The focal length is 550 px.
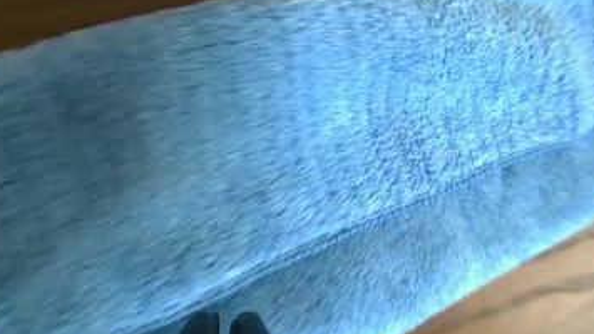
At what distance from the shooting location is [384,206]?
17.3cm

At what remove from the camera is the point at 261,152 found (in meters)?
0.15

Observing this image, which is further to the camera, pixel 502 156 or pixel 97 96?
pixel 502 156

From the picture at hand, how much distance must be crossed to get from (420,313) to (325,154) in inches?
2.34

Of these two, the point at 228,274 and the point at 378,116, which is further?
the point at 378,116

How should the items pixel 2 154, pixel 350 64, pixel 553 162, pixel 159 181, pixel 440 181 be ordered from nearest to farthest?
pixel 2 154 < pixel 159 181 < pixel 350 64 < pixel 440 181 < pixel 553 162

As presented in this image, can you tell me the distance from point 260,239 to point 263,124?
1.23 inches

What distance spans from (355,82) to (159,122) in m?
0.06

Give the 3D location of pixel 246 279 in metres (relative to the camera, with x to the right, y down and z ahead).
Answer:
(-0.014, 0.030, 0.147)

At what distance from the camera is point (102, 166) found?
4.88 inches

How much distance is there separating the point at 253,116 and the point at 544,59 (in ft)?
0.39

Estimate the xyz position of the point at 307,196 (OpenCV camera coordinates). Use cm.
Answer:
(0.2, 0.8, 15.7)

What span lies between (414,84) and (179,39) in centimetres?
7.8

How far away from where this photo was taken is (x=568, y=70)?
213 mm

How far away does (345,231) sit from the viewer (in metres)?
0.17

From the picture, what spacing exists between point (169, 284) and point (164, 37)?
0.202 feet

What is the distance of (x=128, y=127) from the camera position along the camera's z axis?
0.415 ft

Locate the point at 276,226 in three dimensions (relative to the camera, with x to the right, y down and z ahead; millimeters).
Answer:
(-6, 16, 152)

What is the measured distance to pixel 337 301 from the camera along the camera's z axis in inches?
6.26

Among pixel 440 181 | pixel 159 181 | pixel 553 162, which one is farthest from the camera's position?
pixel 553 162

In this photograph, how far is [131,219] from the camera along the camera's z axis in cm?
12.8

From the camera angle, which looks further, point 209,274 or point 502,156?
point 502,156

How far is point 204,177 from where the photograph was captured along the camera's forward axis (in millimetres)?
139
